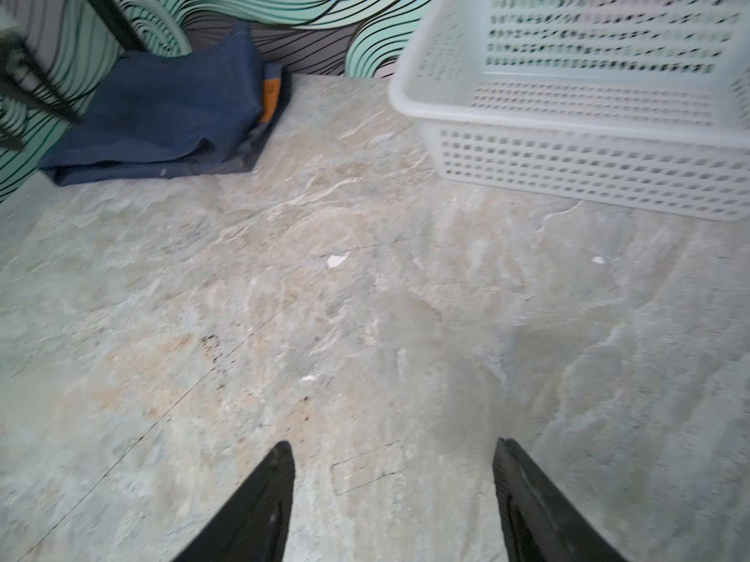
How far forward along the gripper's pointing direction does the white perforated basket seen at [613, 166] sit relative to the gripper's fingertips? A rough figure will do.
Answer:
20 cm
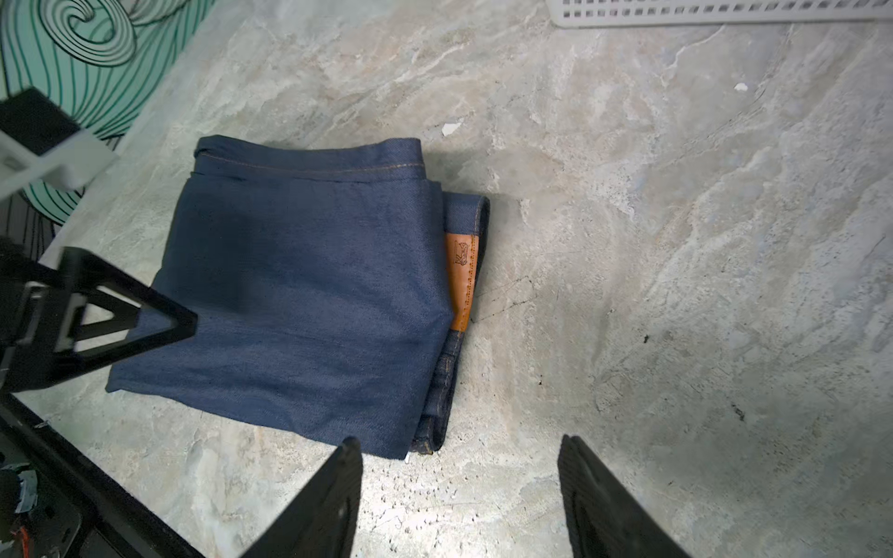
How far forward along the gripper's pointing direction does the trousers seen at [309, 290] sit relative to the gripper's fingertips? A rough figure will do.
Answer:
18 cm
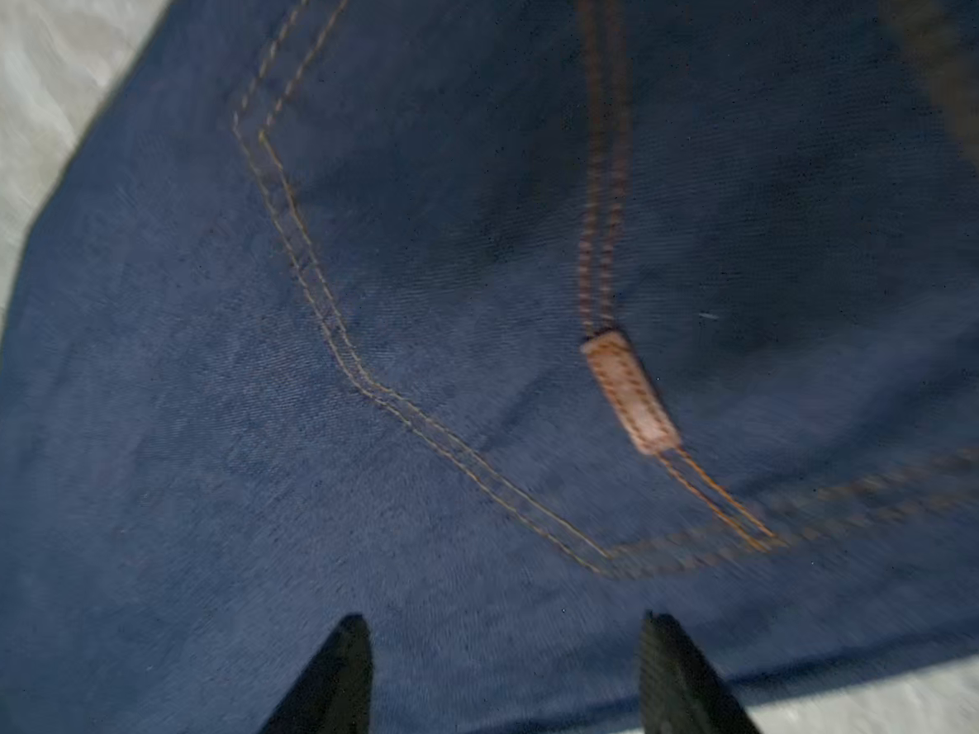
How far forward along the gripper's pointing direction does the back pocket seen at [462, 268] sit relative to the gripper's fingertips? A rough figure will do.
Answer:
7 cm
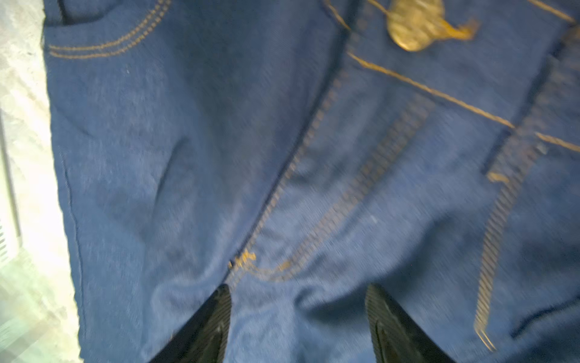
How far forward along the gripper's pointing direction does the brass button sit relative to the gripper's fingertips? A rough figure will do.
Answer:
5 cm
